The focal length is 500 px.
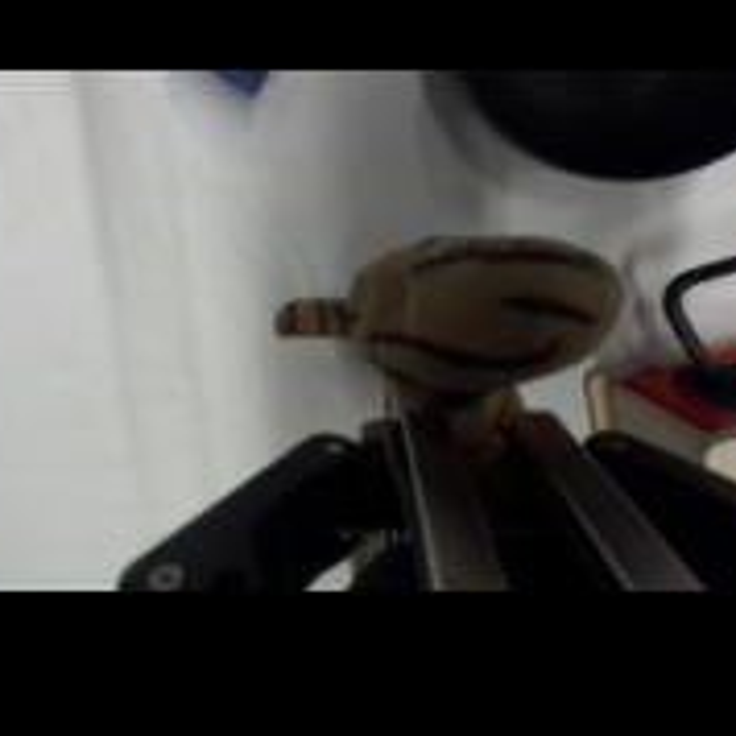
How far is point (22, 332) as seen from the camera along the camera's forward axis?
29.8cm

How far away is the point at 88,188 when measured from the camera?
27.6 cm

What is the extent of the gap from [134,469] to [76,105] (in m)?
0.23

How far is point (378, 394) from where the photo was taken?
319mm

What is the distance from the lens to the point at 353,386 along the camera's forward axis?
1.040ft

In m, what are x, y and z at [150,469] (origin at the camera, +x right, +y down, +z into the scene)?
(-0.144, 0.067, 0.328)

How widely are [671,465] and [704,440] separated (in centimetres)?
15.7

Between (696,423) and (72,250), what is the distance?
347mm

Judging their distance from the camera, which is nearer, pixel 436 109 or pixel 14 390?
pixel 436 109

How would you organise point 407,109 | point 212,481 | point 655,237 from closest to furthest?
point 407,109 < point 655,237 < point 212,481

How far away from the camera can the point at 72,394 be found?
31.1cm

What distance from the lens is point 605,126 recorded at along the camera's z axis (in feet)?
0.89

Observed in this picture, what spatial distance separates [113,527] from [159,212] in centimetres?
21.4

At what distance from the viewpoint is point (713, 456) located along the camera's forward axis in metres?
0.23

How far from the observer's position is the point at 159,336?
303 millimetres

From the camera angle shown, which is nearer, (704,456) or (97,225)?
(704,456)

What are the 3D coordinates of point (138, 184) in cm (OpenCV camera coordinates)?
(-13.3, -10.7, 27.7)
